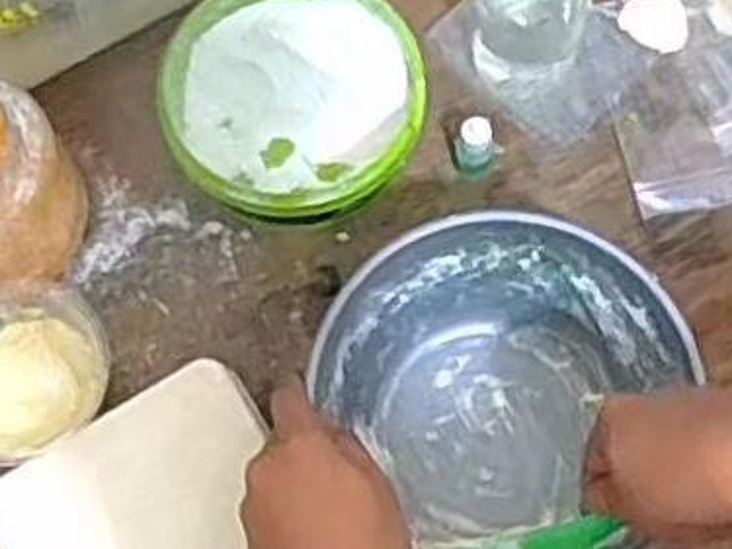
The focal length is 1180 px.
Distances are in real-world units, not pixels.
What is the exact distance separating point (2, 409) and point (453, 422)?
258 millimetres

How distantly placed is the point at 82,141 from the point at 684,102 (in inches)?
15.08

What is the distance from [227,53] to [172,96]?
60 millimetres

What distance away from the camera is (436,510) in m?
0.682

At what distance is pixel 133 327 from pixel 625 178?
0.317 metres

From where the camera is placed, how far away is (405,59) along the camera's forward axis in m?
0.717

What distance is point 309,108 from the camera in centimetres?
73.8

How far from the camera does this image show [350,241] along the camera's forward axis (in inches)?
28.96

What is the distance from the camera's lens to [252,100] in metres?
0.741

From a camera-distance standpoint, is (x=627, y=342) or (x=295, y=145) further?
(x=295, y=145)

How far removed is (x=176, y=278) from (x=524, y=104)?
24.6 centimetres

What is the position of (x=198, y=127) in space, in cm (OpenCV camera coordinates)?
(-10.7, -9.3, 74.2)

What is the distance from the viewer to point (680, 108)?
748mm

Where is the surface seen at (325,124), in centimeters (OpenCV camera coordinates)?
(-2.6, -9.5, 73.7)

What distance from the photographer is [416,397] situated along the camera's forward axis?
0.700 metres

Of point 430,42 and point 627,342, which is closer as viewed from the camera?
point 627,342

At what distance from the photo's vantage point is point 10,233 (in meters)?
0.695

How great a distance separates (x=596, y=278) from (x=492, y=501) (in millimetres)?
140

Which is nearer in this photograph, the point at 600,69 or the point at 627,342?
the point at 627,342

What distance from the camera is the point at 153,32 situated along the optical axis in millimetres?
747

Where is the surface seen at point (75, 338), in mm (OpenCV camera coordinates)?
(-170, 37, 689)
